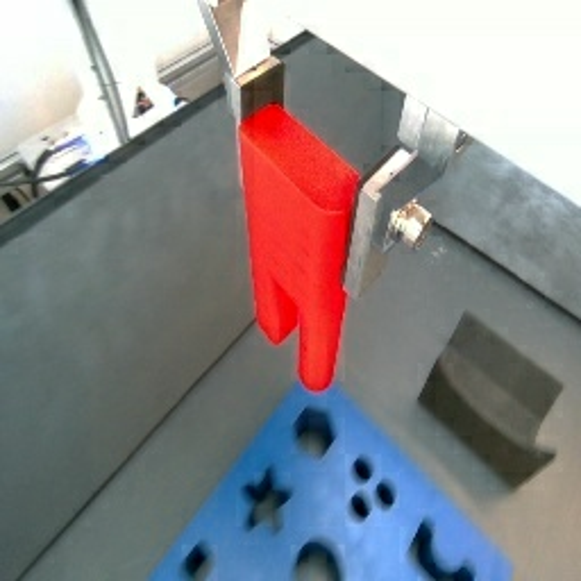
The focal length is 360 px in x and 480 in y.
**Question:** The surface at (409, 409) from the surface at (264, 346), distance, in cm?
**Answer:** 19.0 cm

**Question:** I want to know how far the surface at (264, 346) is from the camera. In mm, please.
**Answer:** 471 mm

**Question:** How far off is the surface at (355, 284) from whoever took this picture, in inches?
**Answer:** 5.3 in

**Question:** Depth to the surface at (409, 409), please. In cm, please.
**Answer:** 42.6 cm

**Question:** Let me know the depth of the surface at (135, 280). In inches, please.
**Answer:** 15.8 in

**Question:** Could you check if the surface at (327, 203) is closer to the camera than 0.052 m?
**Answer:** no

